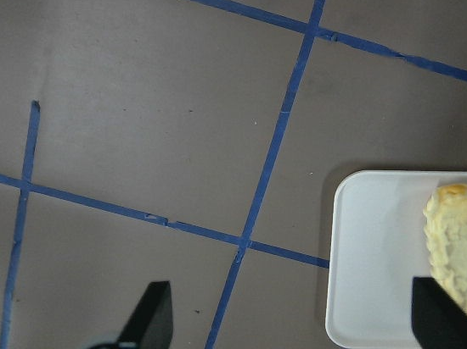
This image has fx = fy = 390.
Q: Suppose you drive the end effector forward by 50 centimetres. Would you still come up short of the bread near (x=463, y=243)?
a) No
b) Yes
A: a)
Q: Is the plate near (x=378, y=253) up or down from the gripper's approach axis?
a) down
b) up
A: a)
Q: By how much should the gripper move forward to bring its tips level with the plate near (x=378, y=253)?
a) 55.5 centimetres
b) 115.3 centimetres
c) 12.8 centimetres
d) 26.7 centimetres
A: d)
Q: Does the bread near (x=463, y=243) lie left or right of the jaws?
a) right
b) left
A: a)
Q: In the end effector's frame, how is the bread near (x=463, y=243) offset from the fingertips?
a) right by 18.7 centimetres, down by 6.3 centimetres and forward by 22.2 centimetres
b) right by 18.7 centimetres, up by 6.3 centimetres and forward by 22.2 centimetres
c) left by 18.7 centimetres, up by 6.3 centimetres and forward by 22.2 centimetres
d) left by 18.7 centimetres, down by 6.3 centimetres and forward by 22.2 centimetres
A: a)
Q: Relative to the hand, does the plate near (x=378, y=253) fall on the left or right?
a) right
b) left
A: a)
